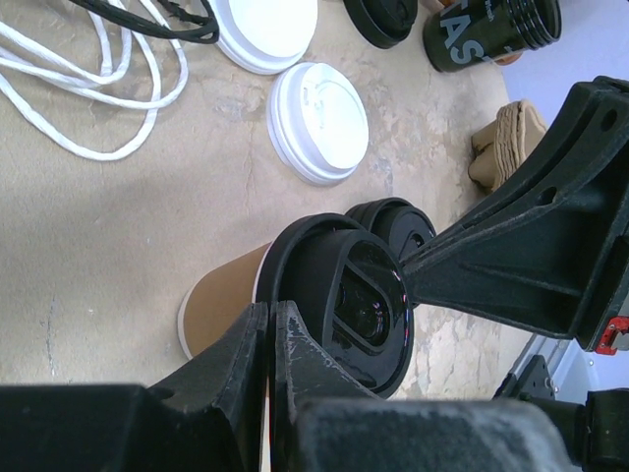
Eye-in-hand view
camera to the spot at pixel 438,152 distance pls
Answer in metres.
Approximately 0.456 m.

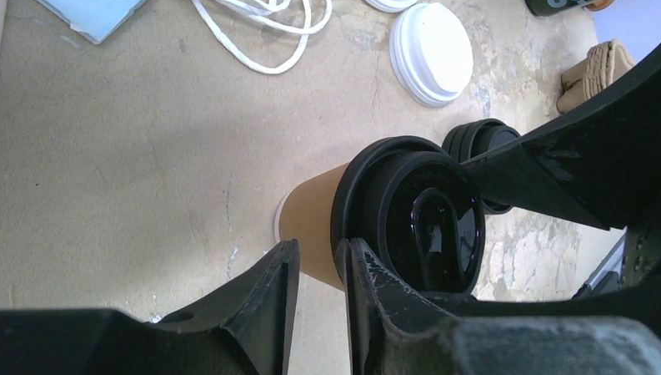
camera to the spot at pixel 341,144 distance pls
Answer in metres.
Approximately 0.270 m.

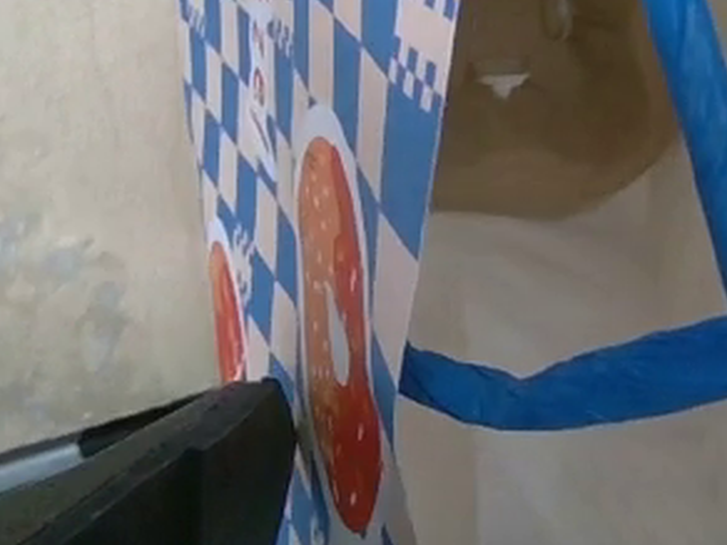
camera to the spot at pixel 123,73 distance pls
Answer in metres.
Approximately 0.368 m.

